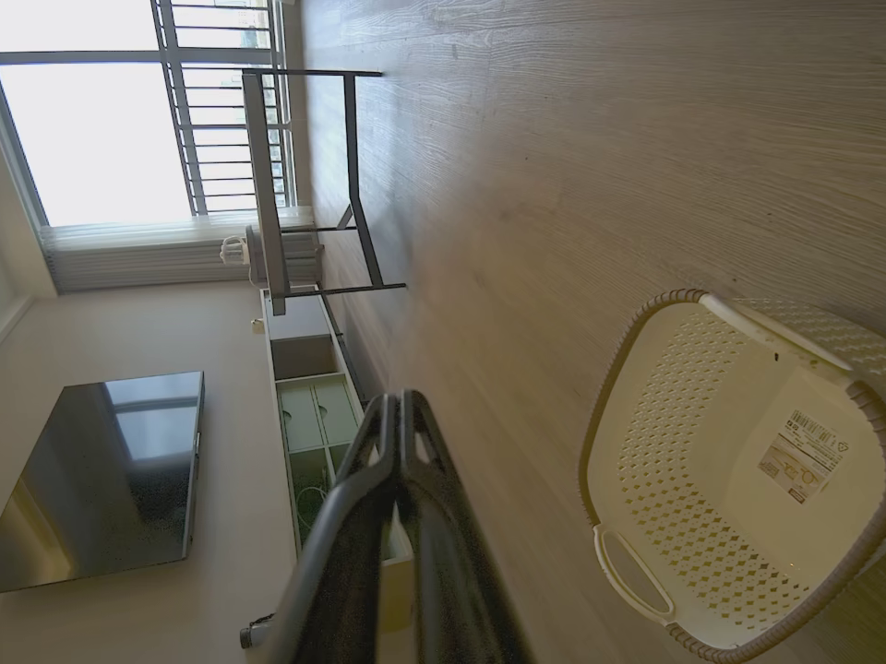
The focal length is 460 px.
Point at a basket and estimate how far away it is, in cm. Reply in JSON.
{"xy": [779, 434], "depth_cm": 42.0}
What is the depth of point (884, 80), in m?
0.324
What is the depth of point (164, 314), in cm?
296.5
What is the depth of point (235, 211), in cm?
340.2
